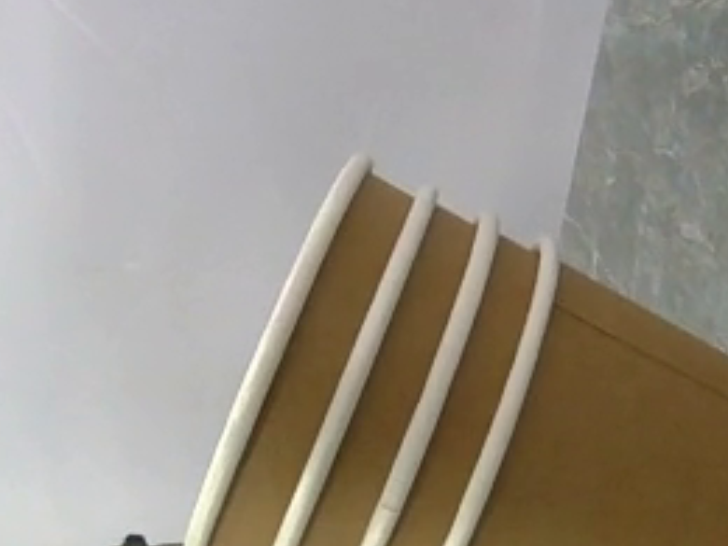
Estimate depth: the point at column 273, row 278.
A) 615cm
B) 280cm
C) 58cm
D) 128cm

C) 58cm

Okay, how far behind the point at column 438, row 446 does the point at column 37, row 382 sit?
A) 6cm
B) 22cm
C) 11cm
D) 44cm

D) 44cm

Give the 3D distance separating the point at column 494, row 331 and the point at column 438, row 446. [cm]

2cm.

